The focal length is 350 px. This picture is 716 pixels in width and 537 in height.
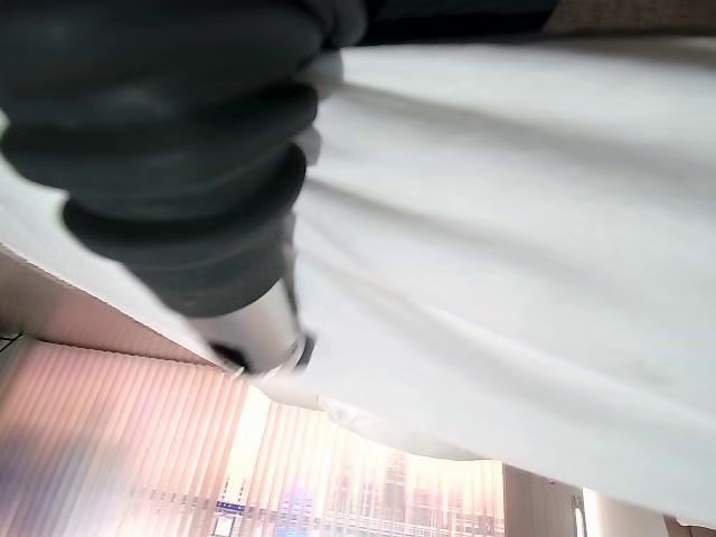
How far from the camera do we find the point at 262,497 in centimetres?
141.1

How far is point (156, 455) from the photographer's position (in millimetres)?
1477

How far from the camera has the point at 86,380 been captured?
162.6 cm

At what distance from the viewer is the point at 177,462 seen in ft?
4.808

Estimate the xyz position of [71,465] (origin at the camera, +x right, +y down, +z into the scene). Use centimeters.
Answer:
(-112.2, 75.0, 146.2)

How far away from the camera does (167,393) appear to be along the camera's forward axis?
1.591 meters

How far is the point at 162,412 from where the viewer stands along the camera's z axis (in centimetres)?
155.5

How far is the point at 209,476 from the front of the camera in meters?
1.443

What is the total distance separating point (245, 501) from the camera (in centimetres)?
140.4
